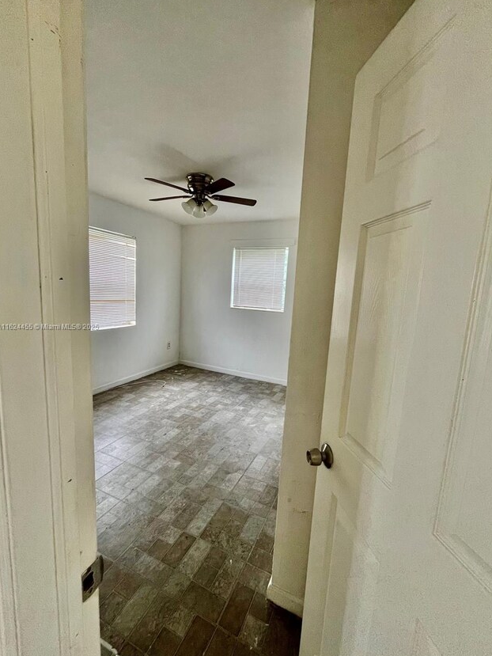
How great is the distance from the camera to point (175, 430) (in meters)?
2.81

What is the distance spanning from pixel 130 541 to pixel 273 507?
921 millimetres

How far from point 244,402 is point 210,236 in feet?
9.04

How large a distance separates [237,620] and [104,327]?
127 inches

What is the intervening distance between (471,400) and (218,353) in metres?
4.37

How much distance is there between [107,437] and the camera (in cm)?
261

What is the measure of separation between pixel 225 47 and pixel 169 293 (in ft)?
12.1

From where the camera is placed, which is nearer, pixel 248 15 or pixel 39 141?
pixel 39 141

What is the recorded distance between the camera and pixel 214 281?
451cm

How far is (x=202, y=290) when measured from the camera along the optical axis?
4.65 metres

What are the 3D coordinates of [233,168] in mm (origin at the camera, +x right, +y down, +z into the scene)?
(-109, -1425, 2360)

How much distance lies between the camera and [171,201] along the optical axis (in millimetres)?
3316

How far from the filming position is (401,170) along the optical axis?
56 cm

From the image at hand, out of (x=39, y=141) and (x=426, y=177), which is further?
(x=426, y=177)

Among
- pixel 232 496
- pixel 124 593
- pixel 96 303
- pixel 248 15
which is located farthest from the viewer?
pixel 96 303

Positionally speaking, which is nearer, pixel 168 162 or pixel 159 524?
pixel 159 524

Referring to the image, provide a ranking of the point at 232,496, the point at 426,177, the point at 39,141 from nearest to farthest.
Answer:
the point at 39,141 → the point at 426,177 → the point at 232,496

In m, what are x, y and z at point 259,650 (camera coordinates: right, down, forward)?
(0.06, 1.36, 1.12)

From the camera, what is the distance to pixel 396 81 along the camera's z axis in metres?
0.59

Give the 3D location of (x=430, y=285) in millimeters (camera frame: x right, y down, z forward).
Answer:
(332, -77, 470)

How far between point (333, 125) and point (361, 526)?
1214 mm

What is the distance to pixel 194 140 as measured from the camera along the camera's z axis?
192cm

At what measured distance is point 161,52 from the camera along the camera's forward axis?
1.21 meters
